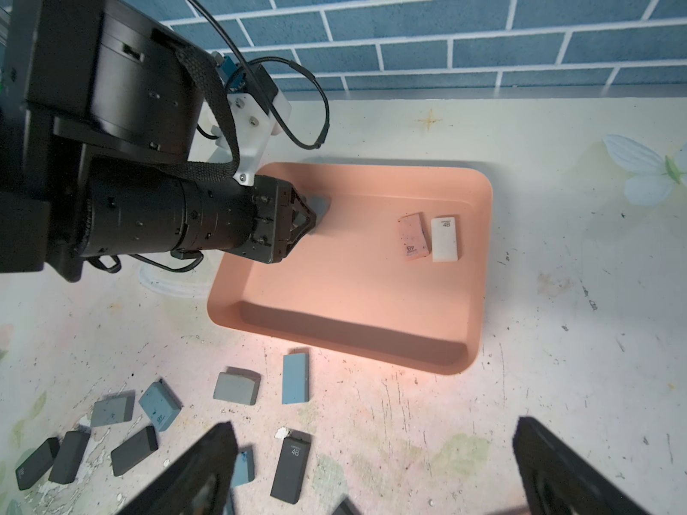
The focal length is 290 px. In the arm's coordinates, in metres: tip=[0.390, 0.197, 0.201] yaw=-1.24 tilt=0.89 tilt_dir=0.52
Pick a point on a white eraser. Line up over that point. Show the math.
White eraser: at (444, 237)
Spot straight below the gripper: (415, 411)
Gap right in the picture ~ 0.042 m
Gap up in the picture ~ 0.158 m
Picture right, in the arm's axes = (cos(yaw), sin(yaw)) = (cos(-1.24), sin(-1.24)) = (0.325, -0.946)
Picture up, in the arm's axes = (-sin(yaw), cos(yaw)) = (0.946, 0.325)
Move = gap right * picture right + gap up * picture up = 0.042 * (0.325, -0.946) + 0.158 * (0.946, 0.325) = (0.163, 0.012) m
Target = tip + move = (0.390, 0.197) + (0.163, 0.012) = (0.553, 0.209) m
Distance to move = sqrt(0.163**2 + 0.012**2) = 0.163 m
Already lined up (within 0.02 m)? 0.163 >= 0.02, so no
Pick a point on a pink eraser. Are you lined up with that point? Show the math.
Pink eraser: at (411, 236)
Spot straight below the gripper: (415, 411)
Gap right in the picture ~ 0.007 m
Gap up in the picture ~ 0.164 m
Picture right, in the arm's axes = (cos(yaw), sin(yaw)) = (cos(-1.24), sin(-1.24)) = (0.325, -0.946)
Picture up, in the arm's axes = (-sin(yaw), cos(yaw)) = (0.946, 0.325)
Move = gap right * picture right + gap up * picture up = 0.007 * (0.325, -0.946) + 0.164 * (0.946, 0.325) = (0.157, 0.047) m
Target = tip + move = (0.390, 0.197) + (0.157, 0.047) = (0.547, 0.244) m
Distance to move = sqrt(0.157**2 + 0.047**2) = 0.164 m
Lined up (within 0.02 m)? 0.164 >= 0.02, so no
